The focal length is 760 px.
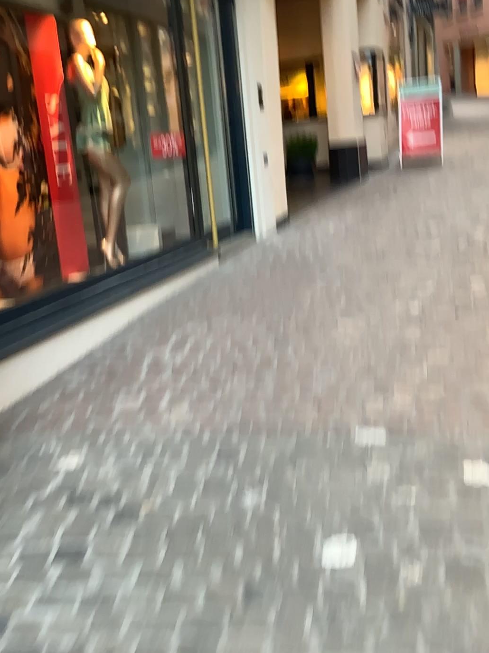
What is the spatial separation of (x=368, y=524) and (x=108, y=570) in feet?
2.60

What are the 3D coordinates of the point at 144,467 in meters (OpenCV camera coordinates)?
(-0.37, 0.51, 2.83)

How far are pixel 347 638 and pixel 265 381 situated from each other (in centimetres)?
179

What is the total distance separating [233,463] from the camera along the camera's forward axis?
2826mm

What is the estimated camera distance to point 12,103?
15.7ft

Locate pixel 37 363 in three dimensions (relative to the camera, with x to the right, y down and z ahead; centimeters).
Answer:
(-104, 19, 379)

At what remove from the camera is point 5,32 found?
187 inches

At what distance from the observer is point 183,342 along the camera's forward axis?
14.0 feet

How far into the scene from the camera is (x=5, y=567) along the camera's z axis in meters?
2.25

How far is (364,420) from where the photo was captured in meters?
3.15

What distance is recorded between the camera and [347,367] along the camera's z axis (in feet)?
12.3

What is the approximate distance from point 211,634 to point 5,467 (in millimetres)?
1278

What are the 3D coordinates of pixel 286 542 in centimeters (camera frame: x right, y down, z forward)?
(12, 63, 231)

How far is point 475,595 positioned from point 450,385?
4.94 feet

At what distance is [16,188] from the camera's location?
479 centimetres

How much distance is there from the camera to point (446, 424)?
3079 millimetres
